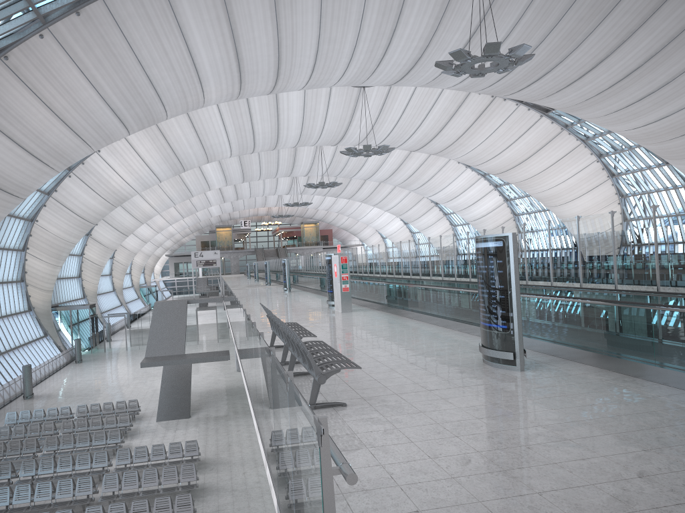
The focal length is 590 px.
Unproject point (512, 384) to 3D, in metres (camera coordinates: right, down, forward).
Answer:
(2.08, 1.57, 7.26)

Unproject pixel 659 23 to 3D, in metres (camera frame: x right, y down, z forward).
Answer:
(15.69, -11.56, 29.33)

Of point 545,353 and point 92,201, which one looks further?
point 92,201

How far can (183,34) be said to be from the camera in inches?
1003

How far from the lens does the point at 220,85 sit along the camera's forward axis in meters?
30.0

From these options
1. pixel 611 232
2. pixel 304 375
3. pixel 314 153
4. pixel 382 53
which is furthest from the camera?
pixel 314 153

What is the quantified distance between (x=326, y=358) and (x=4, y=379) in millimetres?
33329

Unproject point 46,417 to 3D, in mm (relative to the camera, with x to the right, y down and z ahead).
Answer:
(-12867, 6994, 25788)

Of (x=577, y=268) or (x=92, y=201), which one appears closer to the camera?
(x=577, y=268)

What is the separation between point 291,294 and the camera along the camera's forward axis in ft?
103

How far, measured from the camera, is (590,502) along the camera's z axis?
380 centimetres

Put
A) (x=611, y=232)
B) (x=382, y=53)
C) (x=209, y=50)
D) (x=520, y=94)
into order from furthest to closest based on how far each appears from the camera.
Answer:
(x=520, y=94)
(x=382, y=53)
(x=209, y=50)
(x=611, y=232)

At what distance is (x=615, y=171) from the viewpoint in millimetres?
49893

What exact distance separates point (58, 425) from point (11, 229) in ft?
57.6

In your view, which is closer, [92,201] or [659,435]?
[659,435]

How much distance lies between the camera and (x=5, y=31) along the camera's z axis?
2137cm

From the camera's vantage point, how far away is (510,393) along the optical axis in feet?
22.3

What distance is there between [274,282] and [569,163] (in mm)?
27281

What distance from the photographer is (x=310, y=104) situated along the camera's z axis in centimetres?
4440

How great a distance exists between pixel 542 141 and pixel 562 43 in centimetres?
1948

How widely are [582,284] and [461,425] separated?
246 inches

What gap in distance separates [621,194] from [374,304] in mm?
40538

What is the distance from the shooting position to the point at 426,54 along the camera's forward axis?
31.1m
